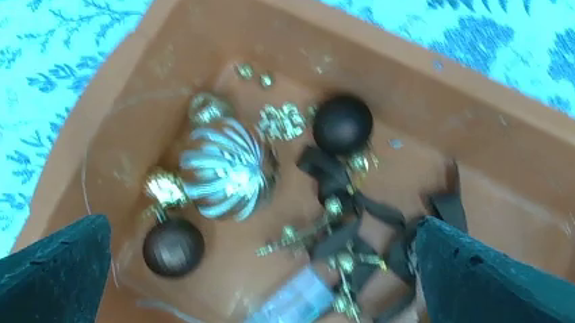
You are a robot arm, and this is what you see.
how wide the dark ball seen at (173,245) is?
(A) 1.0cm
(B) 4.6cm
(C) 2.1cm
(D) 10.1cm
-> B
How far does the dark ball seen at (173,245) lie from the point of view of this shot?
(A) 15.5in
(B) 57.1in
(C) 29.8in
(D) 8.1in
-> A
